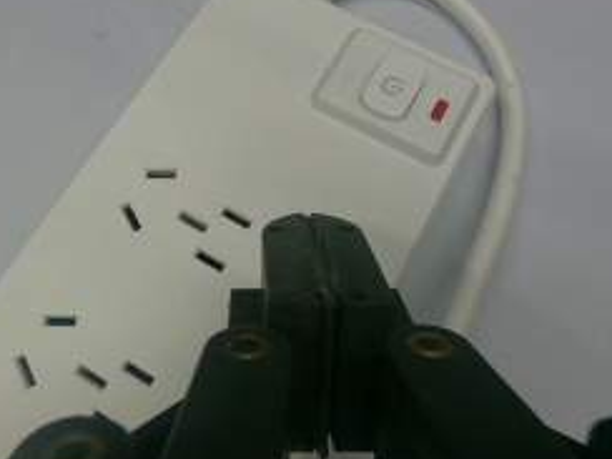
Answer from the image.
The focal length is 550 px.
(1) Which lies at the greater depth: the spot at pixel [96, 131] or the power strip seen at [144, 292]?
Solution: the spot at pixel [96, 131]
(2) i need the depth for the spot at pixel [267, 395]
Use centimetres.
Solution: approx. 6.3 cm
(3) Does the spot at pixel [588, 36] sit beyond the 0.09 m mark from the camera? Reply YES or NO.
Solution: YES
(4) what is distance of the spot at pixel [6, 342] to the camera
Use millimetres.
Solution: approx. 123 mm
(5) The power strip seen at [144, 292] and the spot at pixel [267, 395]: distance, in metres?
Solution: approx. 0.074 m
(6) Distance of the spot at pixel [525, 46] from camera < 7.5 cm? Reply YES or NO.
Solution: NO
